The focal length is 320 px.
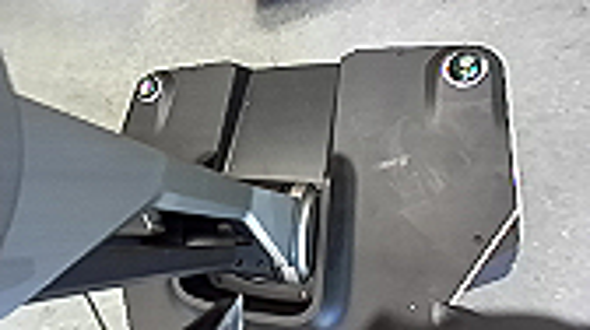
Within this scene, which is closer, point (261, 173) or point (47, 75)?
point (261, 173)

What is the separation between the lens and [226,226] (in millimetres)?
303

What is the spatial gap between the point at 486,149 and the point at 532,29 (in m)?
0.475

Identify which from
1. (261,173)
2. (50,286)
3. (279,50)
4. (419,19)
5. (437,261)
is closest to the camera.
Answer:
(50,286)

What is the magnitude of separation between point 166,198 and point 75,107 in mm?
1105

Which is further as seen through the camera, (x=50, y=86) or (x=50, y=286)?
(x=50, y=86)

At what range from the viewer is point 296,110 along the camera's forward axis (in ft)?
1.793

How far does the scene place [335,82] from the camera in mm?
545

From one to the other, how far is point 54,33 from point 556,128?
1.561m

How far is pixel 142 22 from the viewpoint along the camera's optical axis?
3.400 ft

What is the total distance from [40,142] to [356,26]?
2.620 ft

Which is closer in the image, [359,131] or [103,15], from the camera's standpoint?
[359,131]

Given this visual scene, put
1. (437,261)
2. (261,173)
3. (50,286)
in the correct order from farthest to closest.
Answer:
1. (261,173)
2. (437,261)
3. (50,286)

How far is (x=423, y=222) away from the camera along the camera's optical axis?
15.35 inches

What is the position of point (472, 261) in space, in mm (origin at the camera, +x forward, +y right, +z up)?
(361, 204, -110)

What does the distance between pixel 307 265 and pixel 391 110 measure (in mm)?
247

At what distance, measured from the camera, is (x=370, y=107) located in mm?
463

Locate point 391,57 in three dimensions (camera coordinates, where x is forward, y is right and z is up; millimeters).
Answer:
(480, 148, 163)

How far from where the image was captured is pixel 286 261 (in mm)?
333

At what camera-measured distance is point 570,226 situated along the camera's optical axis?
0.583 m

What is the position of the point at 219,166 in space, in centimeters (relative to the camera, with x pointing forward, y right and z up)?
(52.4, -12.3, -0.2)

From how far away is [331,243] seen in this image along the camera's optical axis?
0.395 m

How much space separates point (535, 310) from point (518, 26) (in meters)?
0.583
